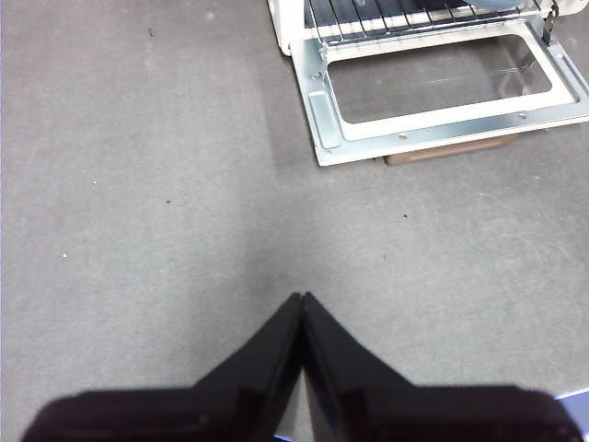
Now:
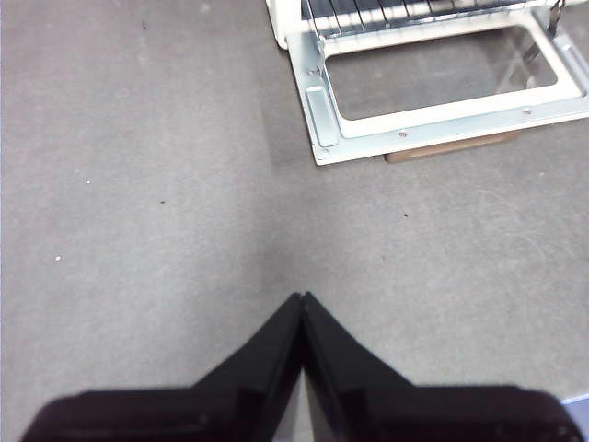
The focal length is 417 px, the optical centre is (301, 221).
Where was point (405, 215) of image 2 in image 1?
[405, 215]
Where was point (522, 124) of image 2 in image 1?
[517, 129]
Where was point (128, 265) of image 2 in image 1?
[134, 263]
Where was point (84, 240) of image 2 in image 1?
[91, 238]
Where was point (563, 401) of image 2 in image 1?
[562, 395]
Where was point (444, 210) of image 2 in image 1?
[443, 211]
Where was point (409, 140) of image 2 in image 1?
[409, 143]
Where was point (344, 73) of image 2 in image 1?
[345, 79]
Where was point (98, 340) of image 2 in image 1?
[104, 335]
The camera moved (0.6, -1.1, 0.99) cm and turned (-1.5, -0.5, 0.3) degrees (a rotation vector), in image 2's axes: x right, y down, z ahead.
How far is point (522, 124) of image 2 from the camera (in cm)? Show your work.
Match in image 1: (517, 129)
Lens distortion: small
Corrected for the turn = (517, 129) rotated by (1.5, 0.5, -0.3) degrees = (522, 116)
Disparity in y = 116 − 124 = -8 px, too small to triangulate
Depth by eye ≈ 38.5 cm
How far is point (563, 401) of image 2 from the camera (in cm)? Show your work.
Match in image 1: (562, 395)
Lens distortion: small
Corrected for the turn = (562, 395) rotated by (1.5, 0.5, -0.3) degrees = (565, 382)
Disparity in y = 382 − 401 = -19 px
Pixels from centre = 382 − 221 = 161 px
Depth = (focal length × move down − pixels from centre × move ahead) ÷ disparity = (417 × (-1.1) − 161 × 0.99) ÷ (-19) = (-458.7 − 159.39) ÷ (-19) = -618.09 ÷ (-19) = 32.5 cm
